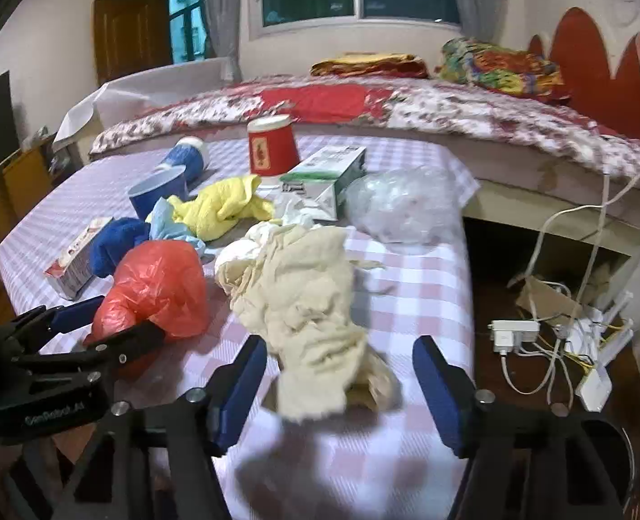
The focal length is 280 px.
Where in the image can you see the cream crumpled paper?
(309, 303)

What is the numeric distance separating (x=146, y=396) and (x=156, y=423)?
94 mm

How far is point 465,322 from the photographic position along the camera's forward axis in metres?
0.158

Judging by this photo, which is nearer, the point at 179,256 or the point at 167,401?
the point at 167,401

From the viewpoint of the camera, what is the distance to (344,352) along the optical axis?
11.1 cm

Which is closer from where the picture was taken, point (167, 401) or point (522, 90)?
point (167, 401)

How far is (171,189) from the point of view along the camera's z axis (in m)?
0.276

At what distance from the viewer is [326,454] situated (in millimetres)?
106

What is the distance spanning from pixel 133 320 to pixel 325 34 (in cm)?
226.8

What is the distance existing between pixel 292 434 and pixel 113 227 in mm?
227

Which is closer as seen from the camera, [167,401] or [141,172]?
[167,401]

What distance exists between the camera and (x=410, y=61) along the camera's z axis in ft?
2.796

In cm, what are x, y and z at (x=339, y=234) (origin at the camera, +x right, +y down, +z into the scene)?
(1.2, -1.6, 16.7)

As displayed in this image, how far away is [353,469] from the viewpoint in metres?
0.098

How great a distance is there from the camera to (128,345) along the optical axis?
11.9cm

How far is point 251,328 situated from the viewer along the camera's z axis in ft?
0.446

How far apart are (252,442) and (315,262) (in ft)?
0.331

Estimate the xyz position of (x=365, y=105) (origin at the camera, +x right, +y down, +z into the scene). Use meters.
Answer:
(0.084, -0.304, 0.479)
